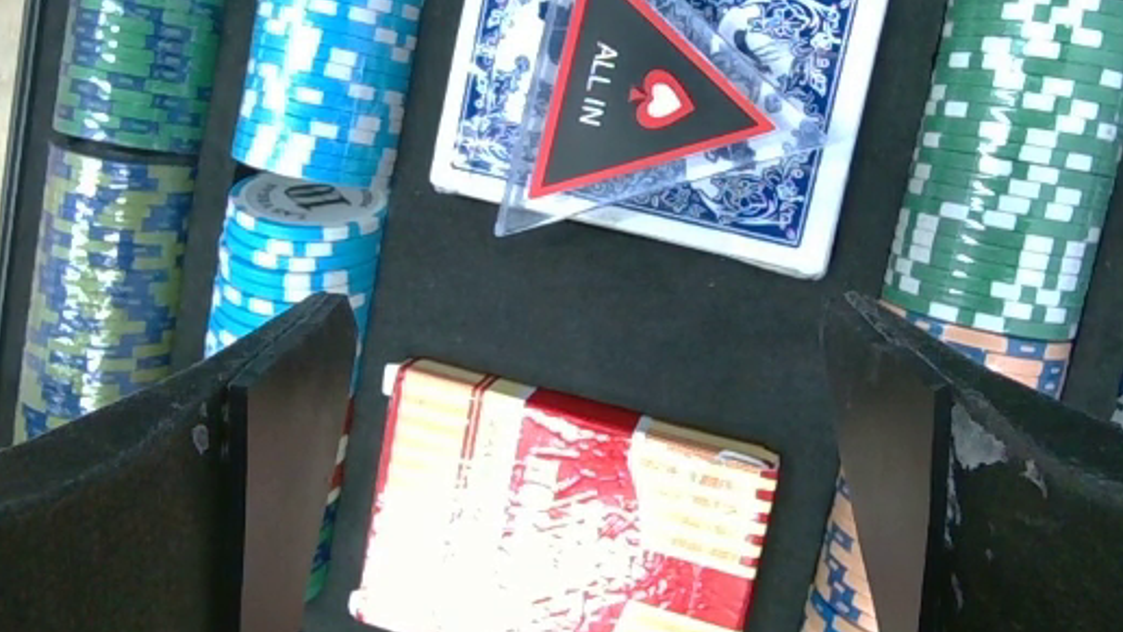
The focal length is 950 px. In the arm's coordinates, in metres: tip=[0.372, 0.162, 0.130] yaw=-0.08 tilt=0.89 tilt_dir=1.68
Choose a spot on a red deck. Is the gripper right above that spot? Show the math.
Red deck: at (561, 548)
Going straight down, the gripper lands at: (653, 276)
Offset right in the picture ≈ -0.019 m
Offset up in the picture ≈ -0.061 m
Picture right, in the arm's axes = (cos(yaw), sin(yaw)) = (cos(-0.08), sin(-0.08)) = (0.997, -0.080)
Picture up, in the arm's axes = (-sin(yaw), cos(yaw)) = (0.080, 0.997)
Move = offset right × picture right + offset up × picture up = -0.019 × (0.997, -0.080) + (-0.061) × (0.080, 0.997) = (-0.024, -0.059) m
Target = tip + move = (0.372, 0.162) + (-0.024, -0.059) = (0.348, 0.103) m
Distance to move = √((-0.024)² + (-0.059)²) = 0.064 m
Lined up (within 0.02 m)? 0.064 ≥ 0.02, so no
